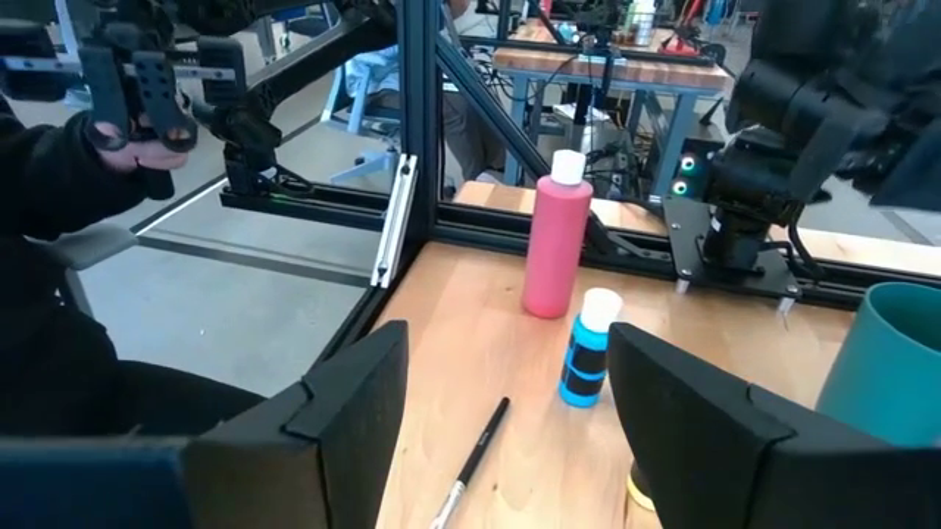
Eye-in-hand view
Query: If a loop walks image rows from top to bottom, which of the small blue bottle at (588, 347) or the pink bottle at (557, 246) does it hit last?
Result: the small blue bottle
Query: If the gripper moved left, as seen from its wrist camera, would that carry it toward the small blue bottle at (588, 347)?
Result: no
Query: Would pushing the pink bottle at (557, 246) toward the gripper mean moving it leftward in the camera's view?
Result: yes
